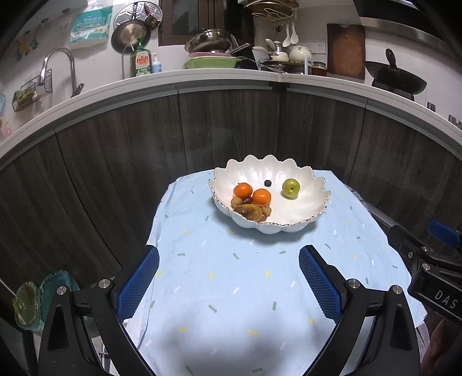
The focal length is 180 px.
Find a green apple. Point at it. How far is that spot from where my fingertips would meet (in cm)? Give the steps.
Where the fingertips would meet: at (228, 242), depth ≈ 13.1 cm
Green apple: at (291, 187), depth ≈ 42.3 cm
Forward = object depth - fingertip depth = 42.3 - 13.1 = 29.2 cm
Right of the fingertips ≈ 15.7 cm
Down from the fingertips ≈ -5.8 cm
Distance = sqrt(forward^2 + right^2 + down^2) = sqrt(29.2^2 + 15.7^2 + (-5.8)^2) = 33.7 cm
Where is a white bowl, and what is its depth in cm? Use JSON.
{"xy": [291, 216], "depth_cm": 39.1}
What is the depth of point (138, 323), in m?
0.195
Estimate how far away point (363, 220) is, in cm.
35.6
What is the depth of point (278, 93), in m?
0.654
